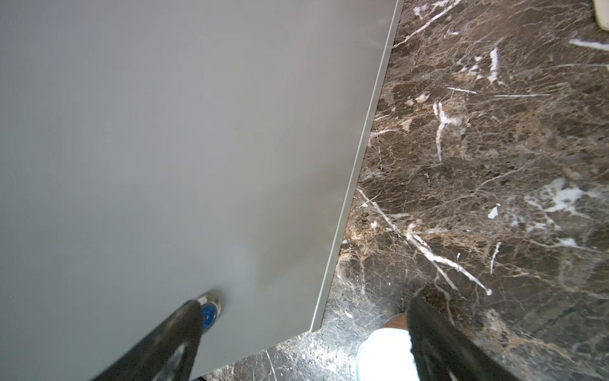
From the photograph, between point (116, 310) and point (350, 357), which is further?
point (350, 357)

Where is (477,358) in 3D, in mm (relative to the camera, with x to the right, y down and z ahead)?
(50, 46, 61)

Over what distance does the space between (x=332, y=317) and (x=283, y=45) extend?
0.28 m

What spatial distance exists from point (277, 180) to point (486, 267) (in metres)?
0.20

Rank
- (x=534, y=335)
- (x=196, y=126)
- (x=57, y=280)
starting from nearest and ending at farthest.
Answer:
(x=57, y=280), (x=196, y=126), (x=534, y=335)

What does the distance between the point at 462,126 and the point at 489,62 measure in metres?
0.07

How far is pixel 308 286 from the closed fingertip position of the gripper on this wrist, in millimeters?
156

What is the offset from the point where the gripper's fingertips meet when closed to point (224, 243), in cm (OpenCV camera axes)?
(-5.5, -1.4, 5.4)

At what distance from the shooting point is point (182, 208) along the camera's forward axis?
4.87 inches

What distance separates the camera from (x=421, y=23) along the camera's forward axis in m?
0.30

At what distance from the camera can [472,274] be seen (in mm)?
200

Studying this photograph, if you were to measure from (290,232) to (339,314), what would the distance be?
133mm

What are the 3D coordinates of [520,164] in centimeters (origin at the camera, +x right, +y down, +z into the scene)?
(20.2, -2.1, 20.0)

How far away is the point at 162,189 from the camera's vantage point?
114 mm

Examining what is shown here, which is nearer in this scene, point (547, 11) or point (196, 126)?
point (196, 126)

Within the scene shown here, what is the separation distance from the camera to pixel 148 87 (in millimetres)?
103

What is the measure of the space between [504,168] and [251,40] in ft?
0.81

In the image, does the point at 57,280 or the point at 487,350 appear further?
the point at 487,350

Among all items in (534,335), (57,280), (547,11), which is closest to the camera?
(57,280)

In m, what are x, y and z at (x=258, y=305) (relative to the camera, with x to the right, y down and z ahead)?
(-0.039, 0.094, 0.184)

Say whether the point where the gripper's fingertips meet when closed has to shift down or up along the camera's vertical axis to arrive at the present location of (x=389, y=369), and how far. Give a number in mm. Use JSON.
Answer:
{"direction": "down", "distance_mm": 84}

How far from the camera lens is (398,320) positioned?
19.6 cm

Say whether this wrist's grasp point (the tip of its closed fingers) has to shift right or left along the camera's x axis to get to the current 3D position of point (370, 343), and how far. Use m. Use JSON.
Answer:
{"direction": "right", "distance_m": 0.057}

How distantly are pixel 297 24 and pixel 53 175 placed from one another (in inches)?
6.91

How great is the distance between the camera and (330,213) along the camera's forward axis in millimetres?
256

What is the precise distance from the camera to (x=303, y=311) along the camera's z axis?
9.45 inches

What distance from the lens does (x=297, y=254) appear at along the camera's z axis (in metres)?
0.22
